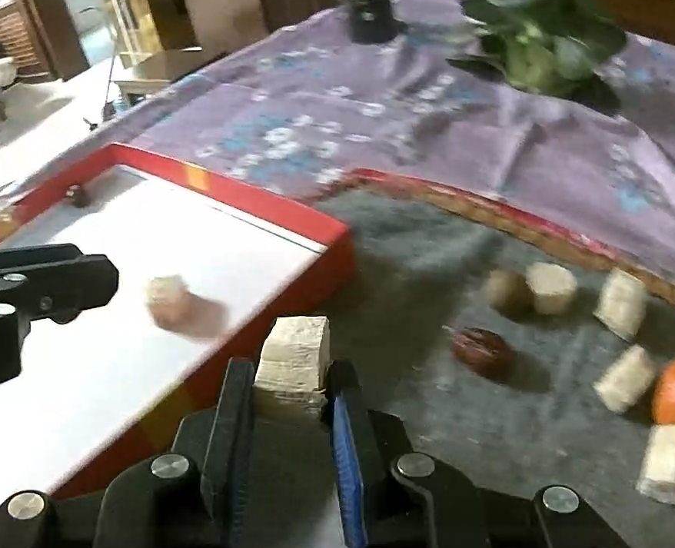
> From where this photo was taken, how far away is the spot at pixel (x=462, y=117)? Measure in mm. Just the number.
370
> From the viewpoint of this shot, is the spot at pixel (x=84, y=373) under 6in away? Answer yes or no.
No
